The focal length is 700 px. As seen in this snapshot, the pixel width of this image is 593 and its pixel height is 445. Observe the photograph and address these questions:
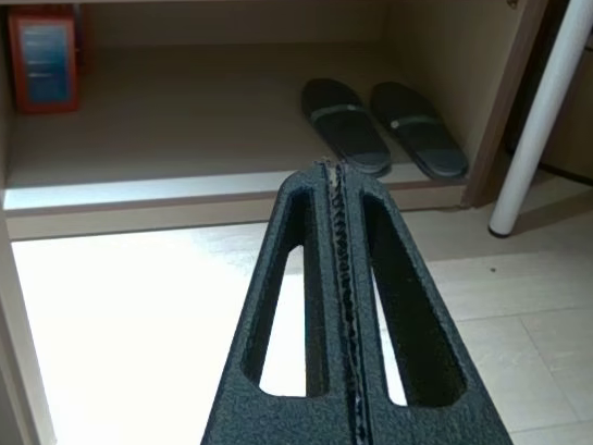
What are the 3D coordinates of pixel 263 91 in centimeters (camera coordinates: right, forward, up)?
(-6.5, 135.9, 24.9)

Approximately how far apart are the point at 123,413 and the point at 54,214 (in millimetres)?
354

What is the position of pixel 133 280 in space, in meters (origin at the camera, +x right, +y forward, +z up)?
(-0.251, 1.073, -0.090)

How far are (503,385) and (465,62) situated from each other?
1.785 feet

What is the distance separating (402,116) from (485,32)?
0.742 ft

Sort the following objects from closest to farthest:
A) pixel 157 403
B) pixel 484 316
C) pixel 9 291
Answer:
pixel 9 291 < pixel 157 403 < pixel 484 316

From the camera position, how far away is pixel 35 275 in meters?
1.059

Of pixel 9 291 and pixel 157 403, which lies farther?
pixel 157 403

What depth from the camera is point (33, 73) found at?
3.917ft

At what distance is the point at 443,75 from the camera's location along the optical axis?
4.286 feet

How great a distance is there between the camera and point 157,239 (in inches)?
44.82

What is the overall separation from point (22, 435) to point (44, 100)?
2.174 feet

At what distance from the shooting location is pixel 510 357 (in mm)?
1066

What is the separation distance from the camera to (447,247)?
1219 mm

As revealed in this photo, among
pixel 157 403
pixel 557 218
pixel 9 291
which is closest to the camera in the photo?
pixel 9 291

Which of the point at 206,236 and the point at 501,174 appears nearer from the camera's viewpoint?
the point at 206,236

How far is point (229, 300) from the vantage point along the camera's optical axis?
1.065 meters

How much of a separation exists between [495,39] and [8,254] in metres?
0.822

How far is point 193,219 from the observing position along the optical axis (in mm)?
1174

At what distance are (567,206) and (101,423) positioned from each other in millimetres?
910

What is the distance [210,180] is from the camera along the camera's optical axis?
1181mm

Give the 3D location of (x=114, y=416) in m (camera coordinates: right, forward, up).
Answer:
(-0.241, 0.920, -0.257)
